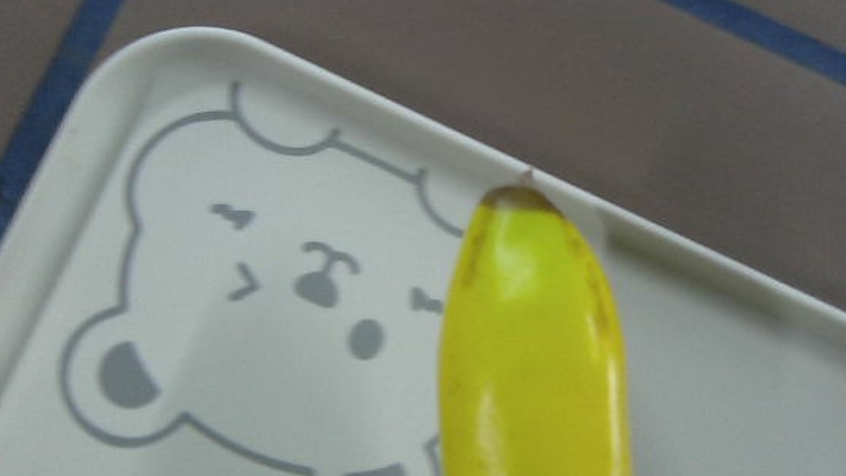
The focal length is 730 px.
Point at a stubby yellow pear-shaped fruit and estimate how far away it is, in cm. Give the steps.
Pixel: (534, 417)
Endpoints: (440, 364), (623, 355)
Size in the image = √((623 - 440)² + (364 - 355)²) = 183 px
Real size ≈ 3.6 cm
Depth = focal length · real size / size in the image = 730 · 3.6 / 183 = 14.4 cm
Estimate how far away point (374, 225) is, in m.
0.192
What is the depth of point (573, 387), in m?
0.134
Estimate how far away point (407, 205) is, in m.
0.193
